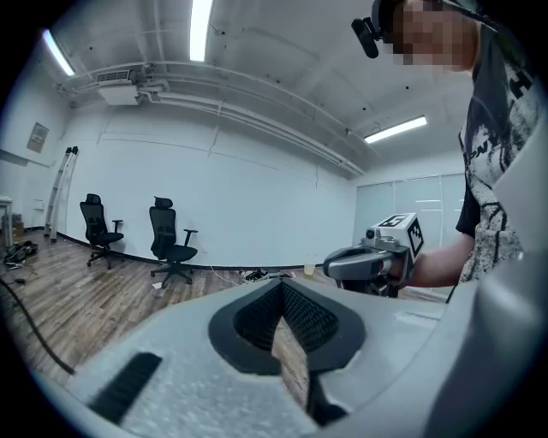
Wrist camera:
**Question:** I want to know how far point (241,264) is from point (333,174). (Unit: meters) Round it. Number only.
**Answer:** 3.2

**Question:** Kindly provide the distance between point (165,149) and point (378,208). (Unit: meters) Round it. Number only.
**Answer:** 4.7

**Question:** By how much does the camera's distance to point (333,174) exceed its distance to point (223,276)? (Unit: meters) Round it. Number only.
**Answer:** 1.5

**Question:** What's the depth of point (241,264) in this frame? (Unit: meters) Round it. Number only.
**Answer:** 2.3

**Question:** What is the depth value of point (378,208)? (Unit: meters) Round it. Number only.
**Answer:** 2.8

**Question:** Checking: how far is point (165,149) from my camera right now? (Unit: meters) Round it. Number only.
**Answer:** 1.7

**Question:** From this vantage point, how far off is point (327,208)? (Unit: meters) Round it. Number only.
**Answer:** 3.2

